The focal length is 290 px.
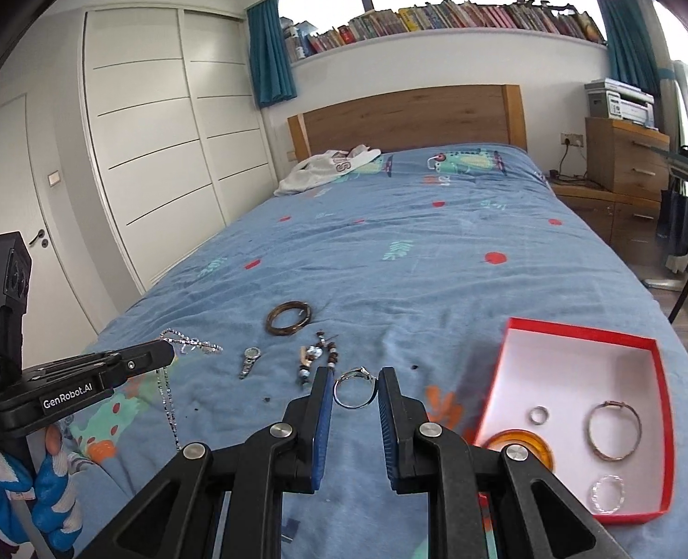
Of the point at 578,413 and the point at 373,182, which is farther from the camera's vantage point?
the point at 373,182

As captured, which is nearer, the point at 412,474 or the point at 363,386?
the point at 412,474

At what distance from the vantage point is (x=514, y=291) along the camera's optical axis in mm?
377

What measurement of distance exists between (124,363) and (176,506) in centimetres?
13.4

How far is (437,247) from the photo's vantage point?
56.7 centimetres

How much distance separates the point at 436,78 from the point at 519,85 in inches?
20.51

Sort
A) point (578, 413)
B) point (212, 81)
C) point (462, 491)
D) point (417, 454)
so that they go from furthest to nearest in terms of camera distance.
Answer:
point (212, 81), point (578, 413), point (417, 454), point (462, 491)

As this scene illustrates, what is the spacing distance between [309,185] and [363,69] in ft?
3.104

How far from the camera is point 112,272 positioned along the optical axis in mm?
1161

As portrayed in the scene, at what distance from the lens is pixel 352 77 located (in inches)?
62.08

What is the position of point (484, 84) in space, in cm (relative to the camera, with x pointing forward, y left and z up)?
(126.5, -81.8, 119.9)

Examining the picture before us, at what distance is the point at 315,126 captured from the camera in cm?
181.1

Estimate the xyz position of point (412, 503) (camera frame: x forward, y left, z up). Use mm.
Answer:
(176, -55, -183)

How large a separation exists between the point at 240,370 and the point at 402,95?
70.45 inches

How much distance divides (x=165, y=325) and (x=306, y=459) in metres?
0.611

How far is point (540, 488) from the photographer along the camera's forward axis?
4.4 cm

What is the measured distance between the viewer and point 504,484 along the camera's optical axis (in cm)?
5.0

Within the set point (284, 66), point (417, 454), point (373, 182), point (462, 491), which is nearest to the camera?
point (462, 491)

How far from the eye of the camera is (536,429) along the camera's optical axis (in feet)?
0.638

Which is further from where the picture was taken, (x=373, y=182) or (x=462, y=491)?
(x=373, y=182)

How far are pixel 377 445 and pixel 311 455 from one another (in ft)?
0.647

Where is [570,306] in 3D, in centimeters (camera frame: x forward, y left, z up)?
(31.1, -32.2, -3.1)

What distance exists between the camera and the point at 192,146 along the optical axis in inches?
54.27
